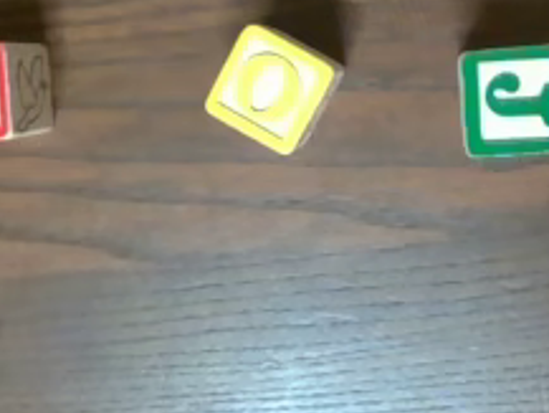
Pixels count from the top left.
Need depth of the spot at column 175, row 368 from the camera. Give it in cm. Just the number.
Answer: 29
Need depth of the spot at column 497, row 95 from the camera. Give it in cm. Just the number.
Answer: 23
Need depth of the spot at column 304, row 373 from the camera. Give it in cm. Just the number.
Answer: 28
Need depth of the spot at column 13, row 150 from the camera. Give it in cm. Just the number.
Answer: 29
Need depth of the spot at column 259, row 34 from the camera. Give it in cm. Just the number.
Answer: 24
